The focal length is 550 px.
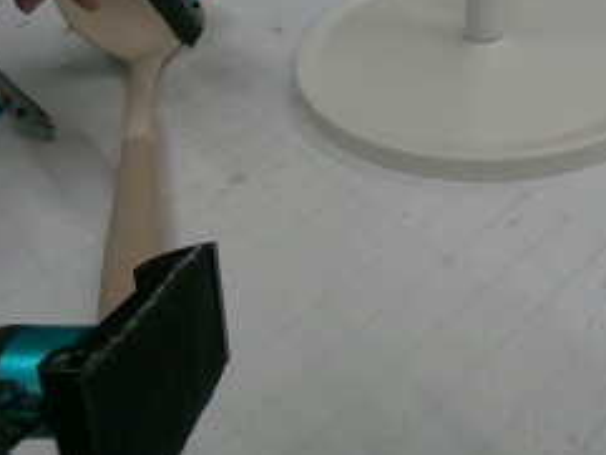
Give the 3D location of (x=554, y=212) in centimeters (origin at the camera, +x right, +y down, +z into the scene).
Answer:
(9.9, -0.6, 20.4)

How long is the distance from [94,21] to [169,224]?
0.547ft

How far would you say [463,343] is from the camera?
174mm

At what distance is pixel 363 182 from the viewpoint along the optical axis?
242 millimetres

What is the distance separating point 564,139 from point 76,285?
20.9 centimetres

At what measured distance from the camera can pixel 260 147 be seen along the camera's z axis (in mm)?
276

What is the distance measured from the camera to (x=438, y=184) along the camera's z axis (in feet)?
0.754

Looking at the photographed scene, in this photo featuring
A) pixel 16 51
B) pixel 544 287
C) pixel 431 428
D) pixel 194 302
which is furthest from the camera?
pixel 16 51

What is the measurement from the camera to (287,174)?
0.844 ft

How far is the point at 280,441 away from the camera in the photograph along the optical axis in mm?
167

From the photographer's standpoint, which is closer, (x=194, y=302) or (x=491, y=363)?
(x=194, y=302)

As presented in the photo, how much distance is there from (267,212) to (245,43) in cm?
16.0

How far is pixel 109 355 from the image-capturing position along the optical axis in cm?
6.8

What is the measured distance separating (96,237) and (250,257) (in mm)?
75

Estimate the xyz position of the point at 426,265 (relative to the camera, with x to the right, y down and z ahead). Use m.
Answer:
(0.047, 0.014, 0.201)

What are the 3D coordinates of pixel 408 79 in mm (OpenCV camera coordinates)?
(53, -74, 271)

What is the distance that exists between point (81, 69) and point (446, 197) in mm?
266

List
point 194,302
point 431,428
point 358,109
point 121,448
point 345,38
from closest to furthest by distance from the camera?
point 121,448, point 194,302, point 431,428, point 358,109, point 345,38

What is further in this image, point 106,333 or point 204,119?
point 204,119

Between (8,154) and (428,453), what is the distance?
0.907 ft

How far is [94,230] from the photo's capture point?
0.854 ft

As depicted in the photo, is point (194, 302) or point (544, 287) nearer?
point (194, 302)

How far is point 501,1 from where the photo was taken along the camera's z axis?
0.270m
